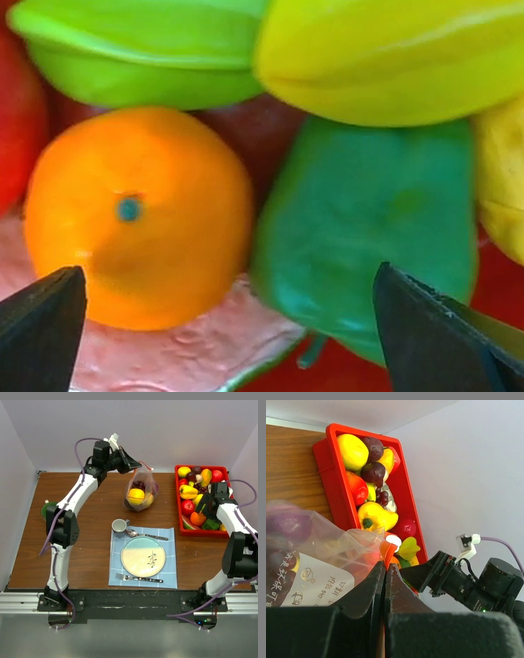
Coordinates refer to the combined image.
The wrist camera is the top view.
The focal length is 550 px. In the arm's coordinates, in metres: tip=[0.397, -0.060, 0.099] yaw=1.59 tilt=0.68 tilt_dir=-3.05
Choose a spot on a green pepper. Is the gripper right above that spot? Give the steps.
Green pepper: at (369, 231)
Where the gripper would land: (233, 251)
Offset right in the picture ≈ 0.040 m
Offset up in the picture ≈ 0.009 m
Picture right, in the arm's axes = (cos(yaw), sin(yaw)) = (cos(1.59), sin(1.59)) = (-0.019, 1.000)
Picture up, in the arm's axes = (-sin(yaw), cos(yaw)) = (-1.000, -0.019)
Move = offset right × picture right + offset up × picture up = 0.040 × (-0.019, 1.000) + 0.009 × (-1.000, -0.019) = (-0.010, 0.040) m
Goal = tip + move = (0.397, -0.060) + (-0.010, 0.040) = (0.387, -0.020) m
Distance to move = √((-0.010)² + 0.040²) = 0.041 m
Lined up (within 0.02 m)? 0.041 ≥ 0.02, so no
